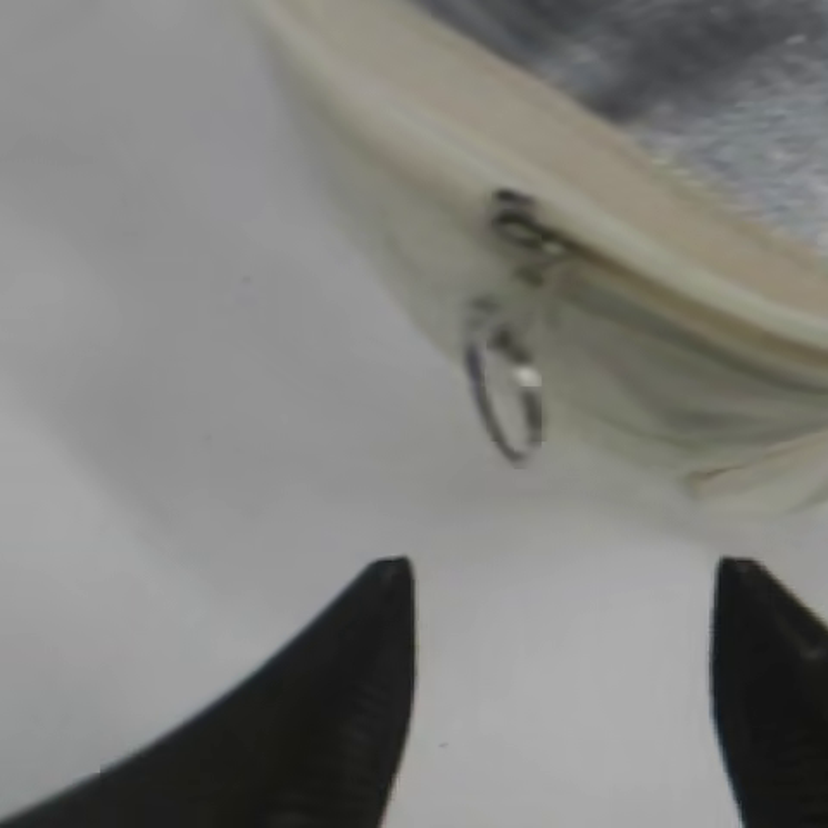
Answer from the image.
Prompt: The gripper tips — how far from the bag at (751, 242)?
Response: roughly 6.0 centimeters

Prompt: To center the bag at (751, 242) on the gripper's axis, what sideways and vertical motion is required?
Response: 2.4 centimeters to the right, then 5.4 centimeters up

